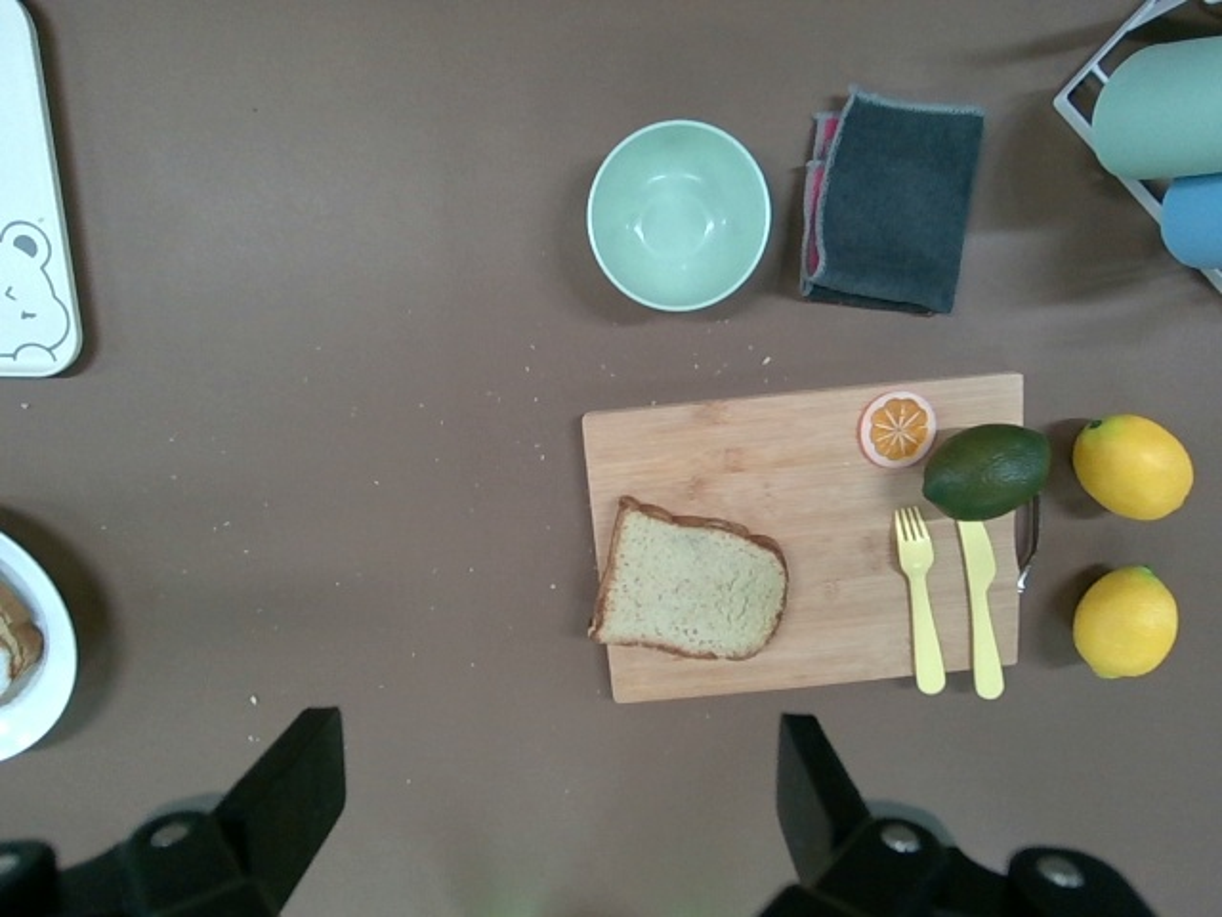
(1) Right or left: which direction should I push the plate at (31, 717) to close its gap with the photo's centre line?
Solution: Right
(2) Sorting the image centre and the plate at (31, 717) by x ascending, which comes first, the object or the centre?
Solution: The object
